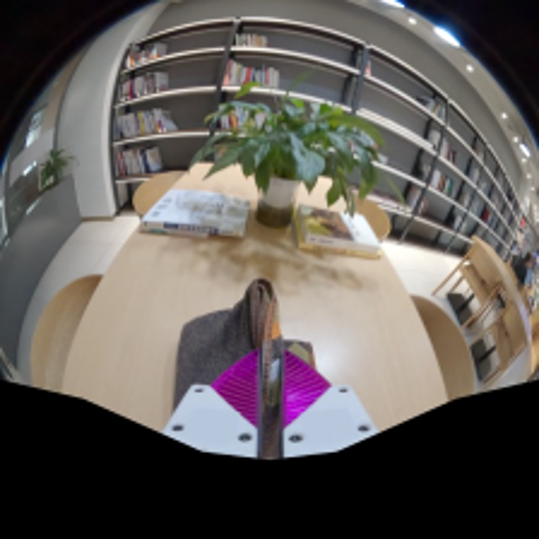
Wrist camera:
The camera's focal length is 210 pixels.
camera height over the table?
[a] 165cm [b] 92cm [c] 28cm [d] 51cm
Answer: [c]
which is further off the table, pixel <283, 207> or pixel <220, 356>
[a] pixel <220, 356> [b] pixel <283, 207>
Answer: [b]
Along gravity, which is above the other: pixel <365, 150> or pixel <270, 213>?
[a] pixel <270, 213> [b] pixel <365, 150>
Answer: [b]
